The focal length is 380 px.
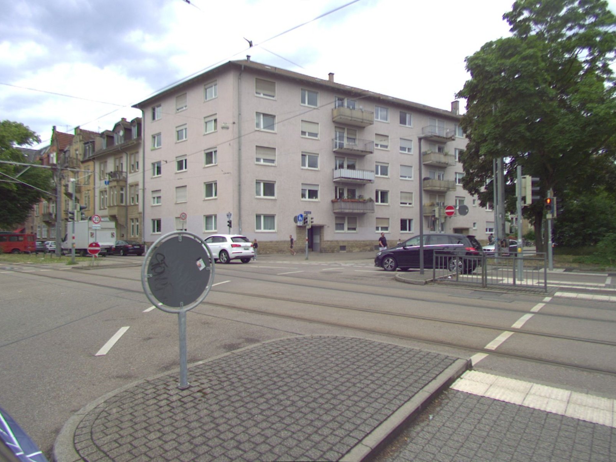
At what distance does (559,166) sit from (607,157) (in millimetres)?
6231

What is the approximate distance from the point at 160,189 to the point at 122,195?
25.5 feet

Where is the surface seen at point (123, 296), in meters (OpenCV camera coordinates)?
(-4.89, 1.68, 10.15)

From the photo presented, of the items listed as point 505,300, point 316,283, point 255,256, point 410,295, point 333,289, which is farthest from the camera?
point 255,256

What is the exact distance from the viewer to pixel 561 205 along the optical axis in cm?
1655

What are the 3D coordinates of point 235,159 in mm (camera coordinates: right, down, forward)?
(-6111, -5837, 32153)

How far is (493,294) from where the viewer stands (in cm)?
960

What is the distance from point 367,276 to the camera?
46.4 ft

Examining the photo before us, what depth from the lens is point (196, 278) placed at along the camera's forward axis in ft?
47.0

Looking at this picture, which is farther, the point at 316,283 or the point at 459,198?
the point at 459,198

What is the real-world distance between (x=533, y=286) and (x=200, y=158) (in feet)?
98.6

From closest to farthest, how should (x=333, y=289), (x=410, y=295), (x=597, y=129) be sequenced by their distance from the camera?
1. (x=410, y=295)
2. (x=333, y=289)
3. (x=597, y=129)

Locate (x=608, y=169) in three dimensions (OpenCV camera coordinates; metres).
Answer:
(17.54, -3.46, 22.45)

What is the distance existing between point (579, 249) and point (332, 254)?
63.7 ft

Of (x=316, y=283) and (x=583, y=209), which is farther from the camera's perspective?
(x=583, y=209)

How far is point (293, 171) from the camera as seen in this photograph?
35061 mm

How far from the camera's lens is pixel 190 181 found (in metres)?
35.7

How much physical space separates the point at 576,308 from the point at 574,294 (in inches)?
66.1

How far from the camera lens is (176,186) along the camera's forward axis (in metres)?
37.2

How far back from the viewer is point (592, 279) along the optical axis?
42.7 feet

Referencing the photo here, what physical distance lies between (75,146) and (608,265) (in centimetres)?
5956

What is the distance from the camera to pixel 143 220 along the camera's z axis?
41.1 meters
